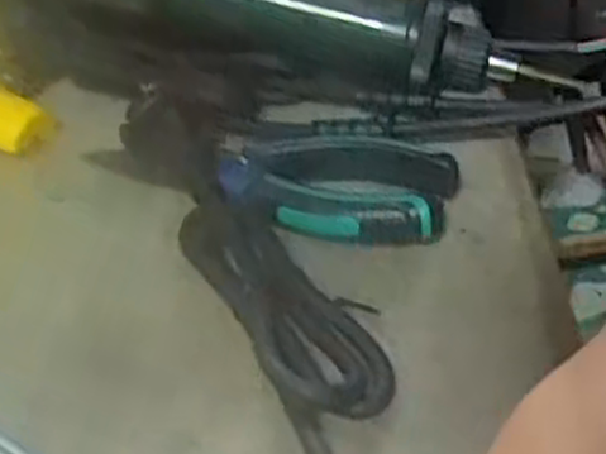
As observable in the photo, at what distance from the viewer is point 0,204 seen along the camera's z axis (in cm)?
41.9

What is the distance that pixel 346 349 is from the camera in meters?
0.328

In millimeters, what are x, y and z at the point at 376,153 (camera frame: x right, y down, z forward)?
(29, -29, 396)

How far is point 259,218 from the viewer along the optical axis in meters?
0.376

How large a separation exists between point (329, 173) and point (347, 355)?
0.336ft

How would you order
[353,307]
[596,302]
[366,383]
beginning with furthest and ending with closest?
1. [596,302]
2. [353,307]
3. [366,383]

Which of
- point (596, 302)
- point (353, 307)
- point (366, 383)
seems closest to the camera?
point (366, 383)

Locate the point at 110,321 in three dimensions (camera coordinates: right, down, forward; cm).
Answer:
(-6.9, 3.4, 36.5)

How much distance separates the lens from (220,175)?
1.284ft

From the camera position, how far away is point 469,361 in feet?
1.067

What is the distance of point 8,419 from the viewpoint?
0.334 metres

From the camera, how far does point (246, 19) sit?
43.9cm

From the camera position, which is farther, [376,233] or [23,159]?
[23,159]

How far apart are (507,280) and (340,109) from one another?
136mm

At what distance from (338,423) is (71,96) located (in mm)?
258

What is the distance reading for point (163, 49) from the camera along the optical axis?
46.1 cm

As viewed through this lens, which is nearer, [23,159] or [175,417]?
[175,417]

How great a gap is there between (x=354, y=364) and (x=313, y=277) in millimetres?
49

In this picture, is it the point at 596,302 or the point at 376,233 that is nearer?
the point at 376,233

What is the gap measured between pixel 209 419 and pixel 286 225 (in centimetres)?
8.6

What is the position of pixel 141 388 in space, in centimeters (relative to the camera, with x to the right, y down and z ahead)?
(-5.4, 5.4, 34.1)

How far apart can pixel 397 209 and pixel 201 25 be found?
139 millimetres

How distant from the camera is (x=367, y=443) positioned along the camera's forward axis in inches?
12.02
